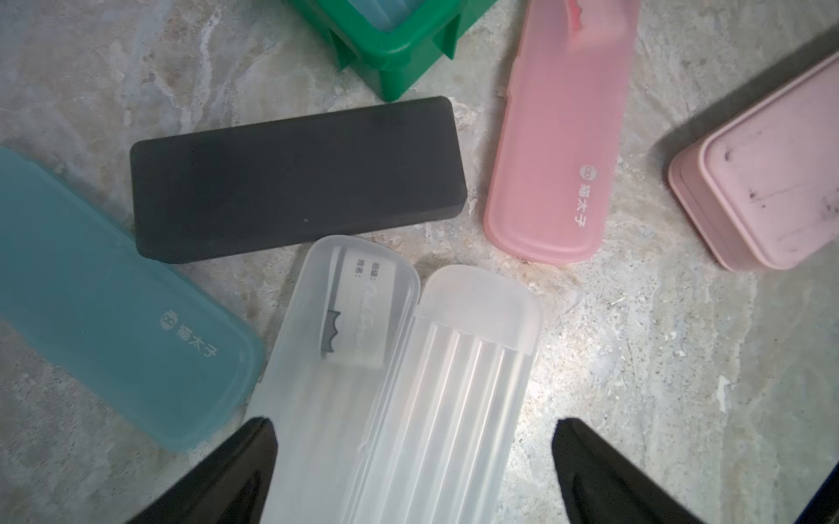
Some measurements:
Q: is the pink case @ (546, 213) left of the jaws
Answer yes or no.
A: no
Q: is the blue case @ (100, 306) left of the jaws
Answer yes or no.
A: yes
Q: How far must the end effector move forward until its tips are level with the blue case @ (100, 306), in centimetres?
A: 8.3 centimetres
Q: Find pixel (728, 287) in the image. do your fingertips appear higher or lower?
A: lower
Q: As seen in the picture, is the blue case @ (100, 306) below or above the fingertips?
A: above
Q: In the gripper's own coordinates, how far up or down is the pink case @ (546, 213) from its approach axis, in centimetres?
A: 2.8 centimetres up
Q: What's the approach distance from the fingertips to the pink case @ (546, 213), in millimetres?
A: 125 millimetres
